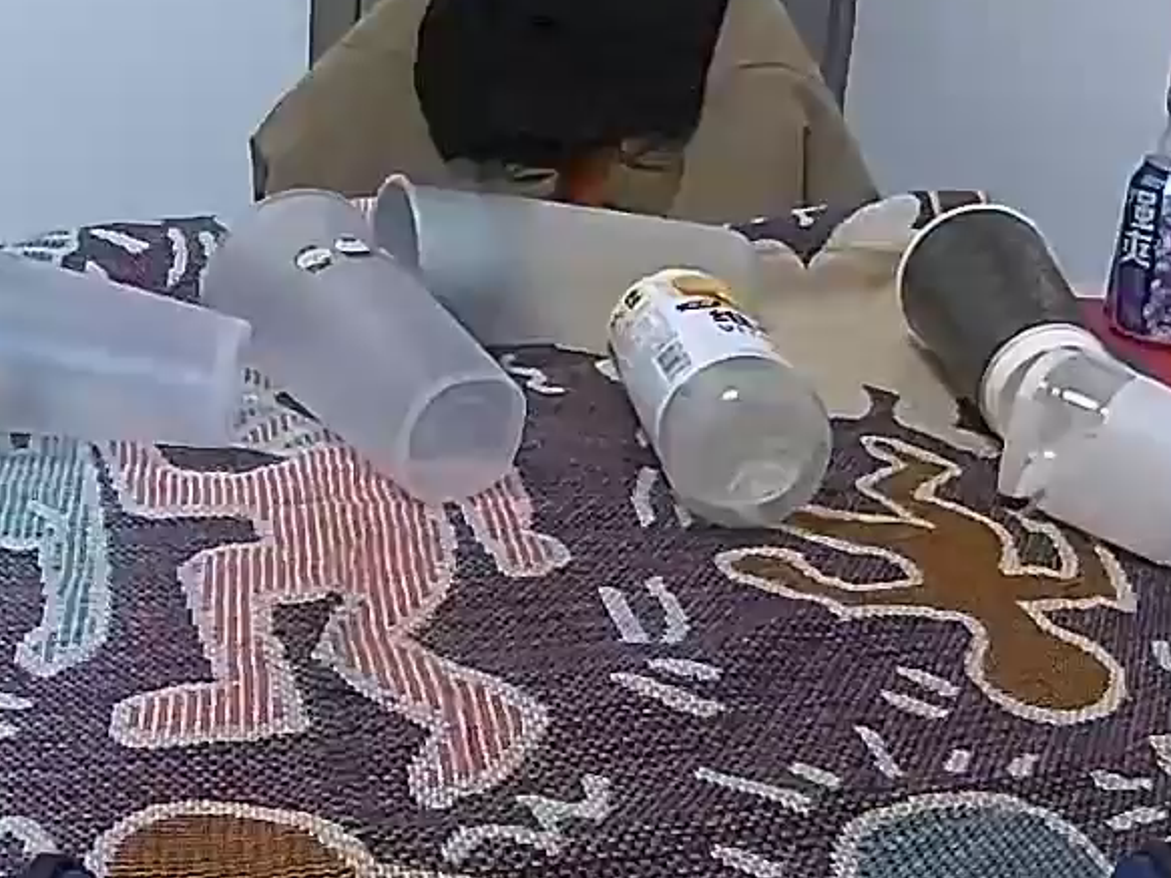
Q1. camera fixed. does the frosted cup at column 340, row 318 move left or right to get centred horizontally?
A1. right

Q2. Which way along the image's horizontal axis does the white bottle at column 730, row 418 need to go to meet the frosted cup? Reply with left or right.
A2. left

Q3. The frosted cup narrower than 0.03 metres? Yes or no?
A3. No

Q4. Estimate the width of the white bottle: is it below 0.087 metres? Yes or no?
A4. Yes

